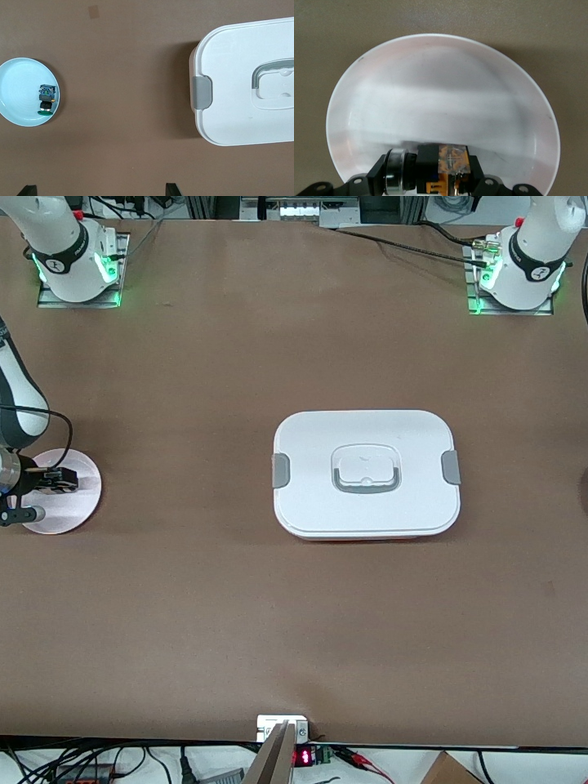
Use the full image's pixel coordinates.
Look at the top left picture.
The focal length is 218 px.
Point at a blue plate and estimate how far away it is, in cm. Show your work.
Pixel: (14, 89)
Edge pixels: (25, 58), (25, 126)
Size in pixels = 126 − 58 = 68 px
Real size ≈ 18.5 cm
Depth = focal length × real size ÷ size in pixels = 218 × 18.5 ÷ 68 = 59.3 cm
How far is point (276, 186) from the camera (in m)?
0.621
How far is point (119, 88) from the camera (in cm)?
57.7
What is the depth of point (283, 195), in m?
0.625
